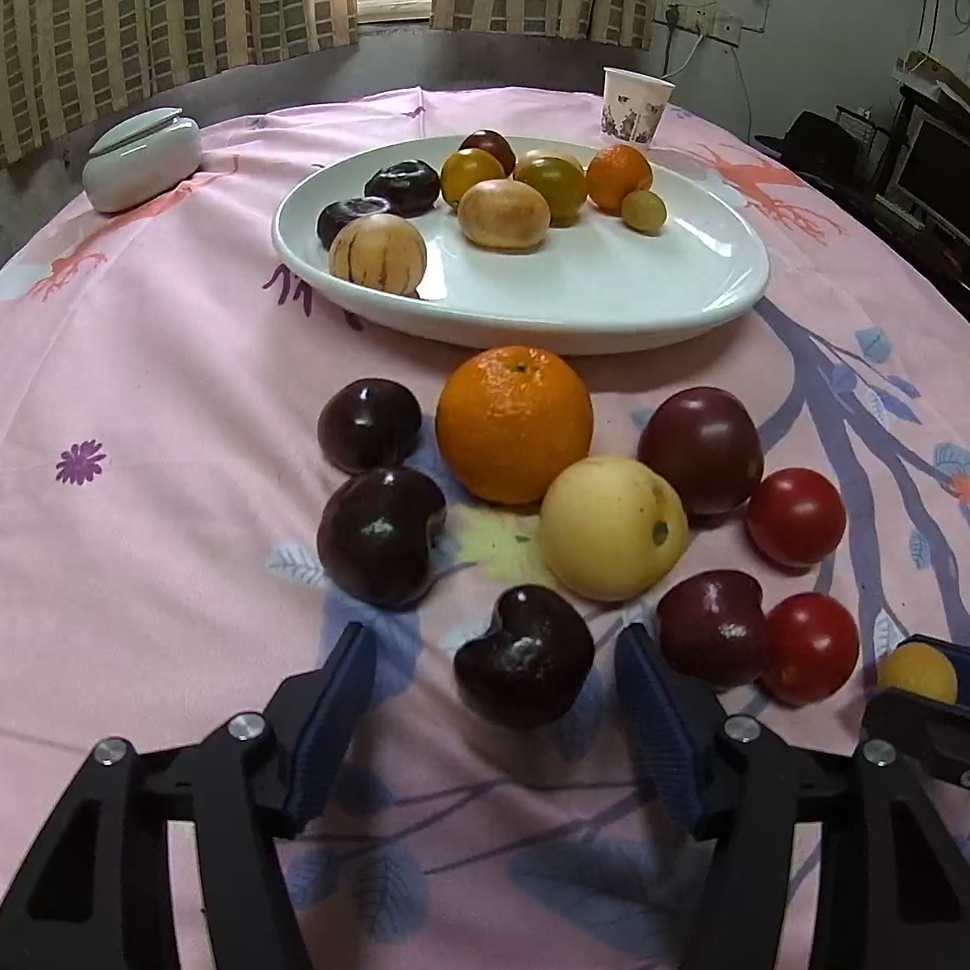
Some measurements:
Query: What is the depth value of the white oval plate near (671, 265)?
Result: The white oval plate near (671, 265) is at a depth of 236 mm.
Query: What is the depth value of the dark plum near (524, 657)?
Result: The dark plum near (524, 657) is at a depth of 103 mm.
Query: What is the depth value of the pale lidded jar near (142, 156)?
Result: The pale lidded jar near (142, 156) is at a depth of 297 mm.
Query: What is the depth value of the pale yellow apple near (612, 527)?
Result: The pale yellow apple near (612, 527) is at a depth of 112 mm.
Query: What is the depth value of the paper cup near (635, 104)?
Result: The paper cup near (635, 104) is at a depth of 349 mm.
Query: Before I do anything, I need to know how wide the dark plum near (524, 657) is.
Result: Side to side, the width of the dark plum near (524, 657) is about 26 mm.
